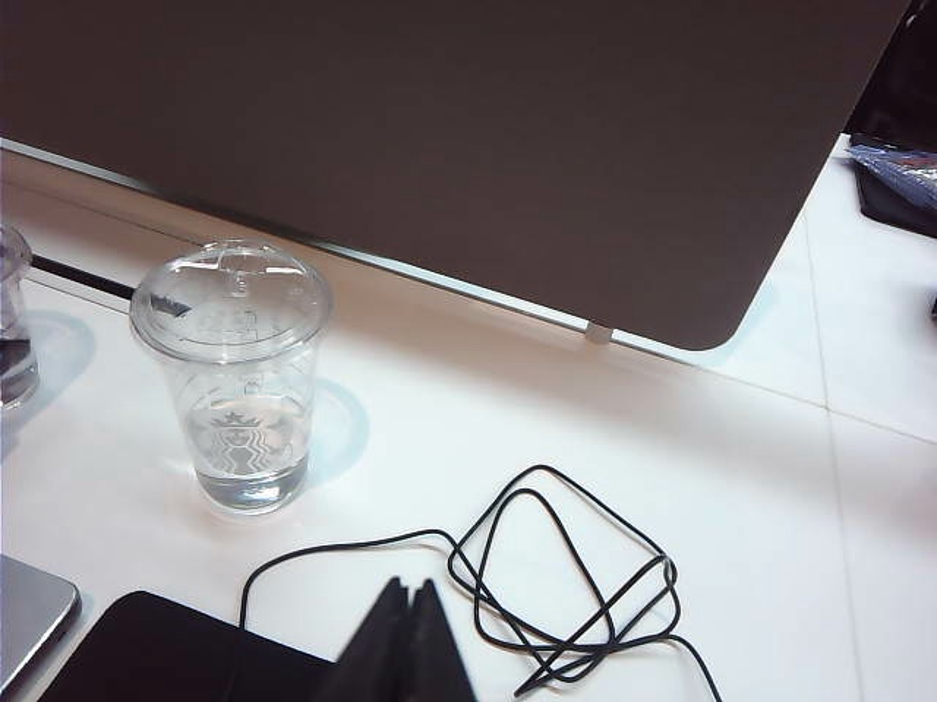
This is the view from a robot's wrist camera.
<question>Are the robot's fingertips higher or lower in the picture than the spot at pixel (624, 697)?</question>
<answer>higher</answer>
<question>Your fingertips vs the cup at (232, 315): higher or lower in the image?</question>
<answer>lower</answer>
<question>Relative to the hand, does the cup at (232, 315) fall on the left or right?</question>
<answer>left</answer>
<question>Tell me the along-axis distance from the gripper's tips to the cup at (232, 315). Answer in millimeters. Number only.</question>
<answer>226</answer>
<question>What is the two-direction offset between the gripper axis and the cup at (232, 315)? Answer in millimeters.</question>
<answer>117 to the left and 77 down</answer>
